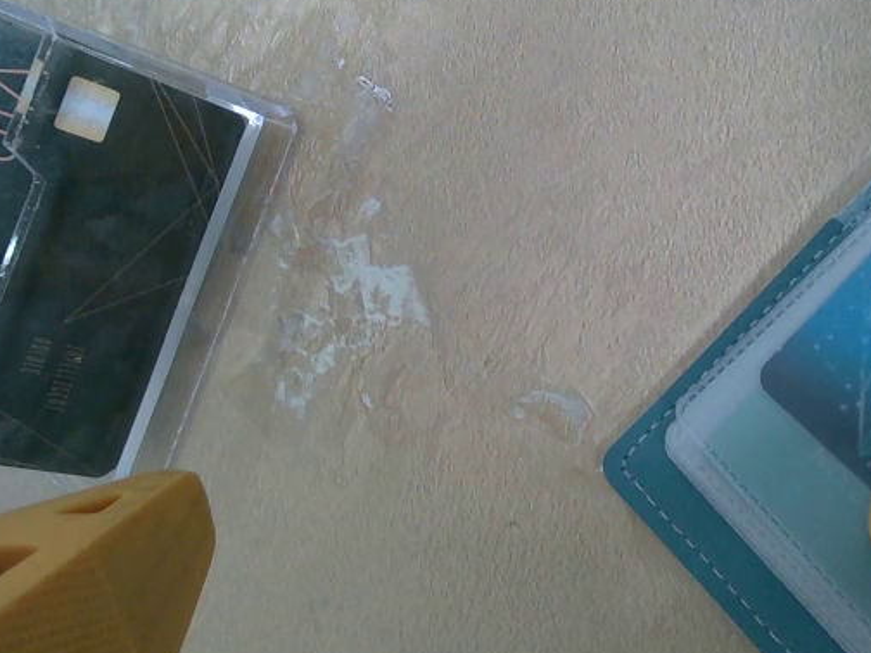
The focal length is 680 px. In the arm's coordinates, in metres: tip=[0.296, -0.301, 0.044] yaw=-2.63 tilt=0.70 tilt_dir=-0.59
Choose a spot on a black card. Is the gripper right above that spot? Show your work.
Black card: pixel (89, 285)
Going straight down, the gripper lands at: (591, 462)
Error right in the image: about -0.099 m
Error up in the image: about 0.032 m
Image right, in the arm's axes = (cos(yaw), sin(yaw)) = (cos(-2.63), sin(-2.63)) = (-0.872, -0.490)
Image up, in the arm's axes = (-sin(yaw), cos(yaw)) = (0.490, -0.872)
Move = error right * image right + error up * image up = -0.099 * (-0.872, -0.490) + 0.032 * (0.490, -0.872) = (0.102, 0.021) m
Goal = tip + move = (0.296, -0.301) + (0.102, 0.021) = (0.398, -0.280) m
Distance to move = sqrt(0.102^2 + 0.021^2) = 0.104 m
Lined up (within 0.02 m)? 0.104 >= 0.02, so no
